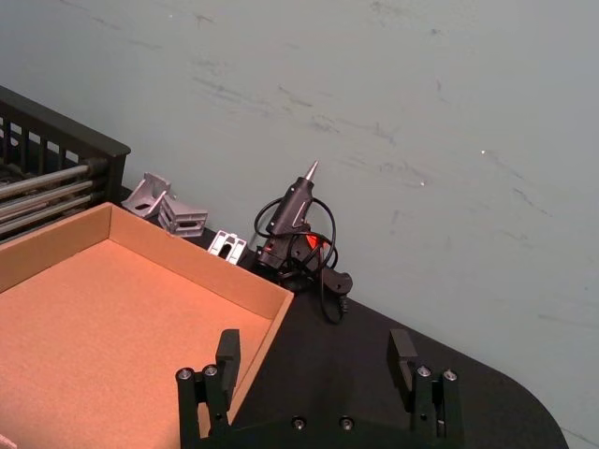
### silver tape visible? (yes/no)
no

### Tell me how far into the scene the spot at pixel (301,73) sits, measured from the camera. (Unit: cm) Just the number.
36.9

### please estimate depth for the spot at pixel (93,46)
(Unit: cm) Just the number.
42.6

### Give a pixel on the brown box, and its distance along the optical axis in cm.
(111,319), 28.5 cm

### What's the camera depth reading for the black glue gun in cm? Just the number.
37.3

